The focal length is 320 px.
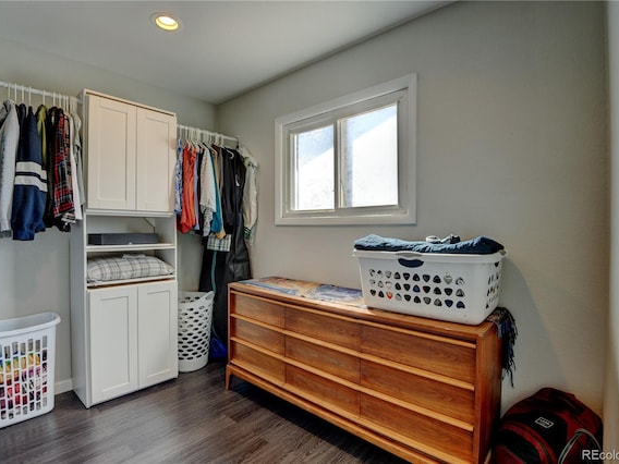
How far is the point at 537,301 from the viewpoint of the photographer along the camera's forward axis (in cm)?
155

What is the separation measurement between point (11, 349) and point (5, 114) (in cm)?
138

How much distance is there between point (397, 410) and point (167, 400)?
1.58 meters

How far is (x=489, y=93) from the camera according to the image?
168cm

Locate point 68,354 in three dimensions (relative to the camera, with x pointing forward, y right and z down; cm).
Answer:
(232, -177, 90)

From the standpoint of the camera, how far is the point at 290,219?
102 inches

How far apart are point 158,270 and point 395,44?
2.26 meters

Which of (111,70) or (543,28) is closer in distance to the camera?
(543,28)

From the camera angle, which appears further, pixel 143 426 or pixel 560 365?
pixel 143 426

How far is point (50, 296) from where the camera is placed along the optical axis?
2.25 metres

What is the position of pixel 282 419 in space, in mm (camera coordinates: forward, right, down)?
(1985, -168, 1163)

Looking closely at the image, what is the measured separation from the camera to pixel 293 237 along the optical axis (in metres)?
2.59

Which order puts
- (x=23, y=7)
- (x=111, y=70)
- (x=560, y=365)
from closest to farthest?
(x=560, y=365) < (x=23, y=7) < (x=111, y=70)

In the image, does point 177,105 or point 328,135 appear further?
point 177,105

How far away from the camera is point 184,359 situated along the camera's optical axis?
2.62m

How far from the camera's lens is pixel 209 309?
275 cm

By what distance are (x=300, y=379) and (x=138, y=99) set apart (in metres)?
2.57

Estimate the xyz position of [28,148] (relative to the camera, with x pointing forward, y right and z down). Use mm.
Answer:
(1865, -1657, -492)

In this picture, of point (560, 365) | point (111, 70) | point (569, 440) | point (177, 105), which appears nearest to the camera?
point (569, 440)

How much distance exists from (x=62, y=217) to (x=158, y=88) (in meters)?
1.49

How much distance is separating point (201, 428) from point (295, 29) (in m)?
2.50

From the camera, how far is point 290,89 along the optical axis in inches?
103

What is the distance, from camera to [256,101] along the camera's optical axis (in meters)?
2.89
